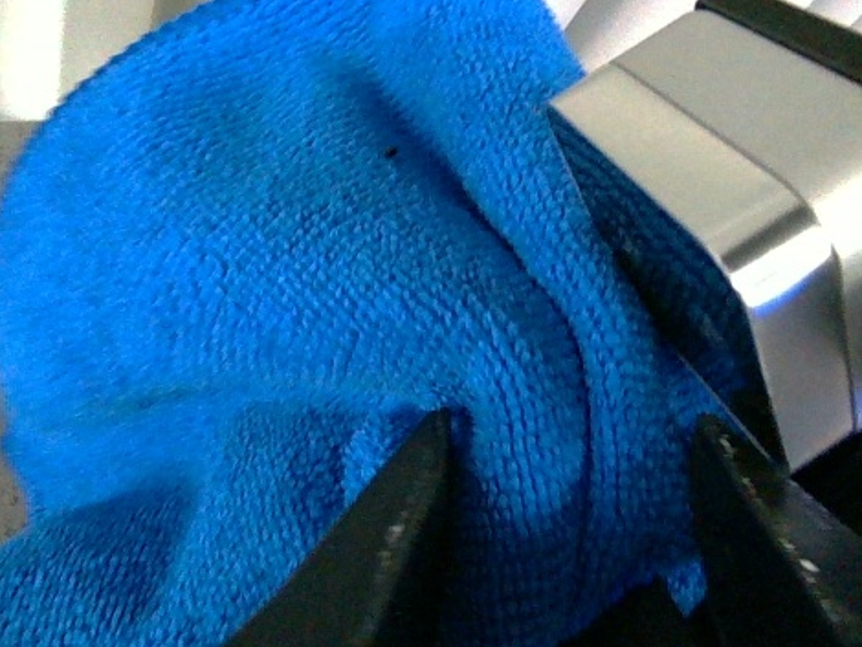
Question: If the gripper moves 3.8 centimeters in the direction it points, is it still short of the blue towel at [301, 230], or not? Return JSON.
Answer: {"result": false}

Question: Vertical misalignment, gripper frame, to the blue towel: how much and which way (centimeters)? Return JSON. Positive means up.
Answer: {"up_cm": 2}

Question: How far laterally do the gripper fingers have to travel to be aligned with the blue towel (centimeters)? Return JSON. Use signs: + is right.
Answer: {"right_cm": -4}

